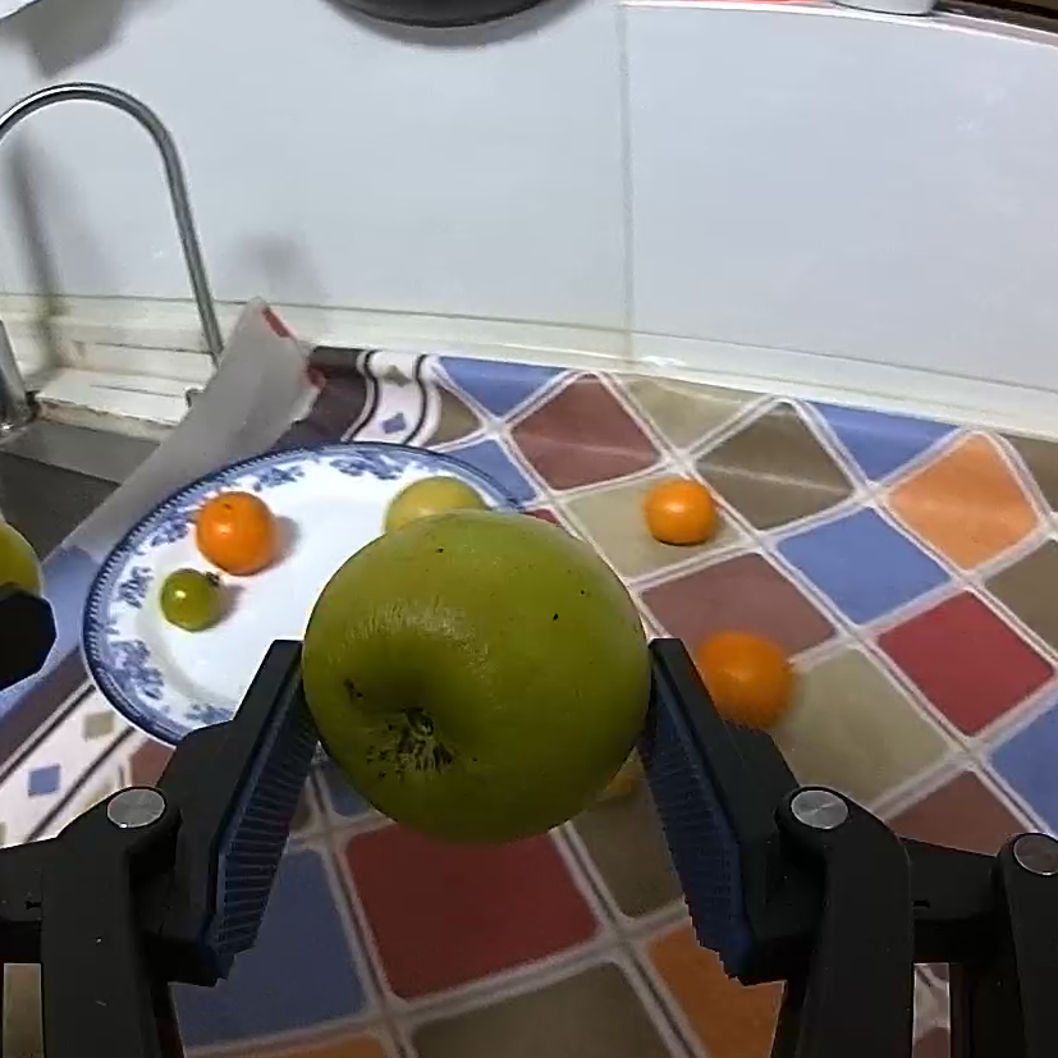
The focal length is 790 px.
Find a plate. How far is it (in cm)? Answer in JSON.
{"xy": [169, 681], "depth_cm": 30.9}
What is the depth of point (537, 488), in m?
0.423
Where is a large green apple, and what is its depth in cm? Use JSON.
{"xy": [475, 658], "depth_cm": 9.3}
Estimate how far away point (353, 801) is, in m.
0.266
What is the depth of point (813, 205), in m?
0.362
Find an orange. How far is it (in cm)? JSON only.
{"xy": [745, 669], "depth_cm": 26.1}
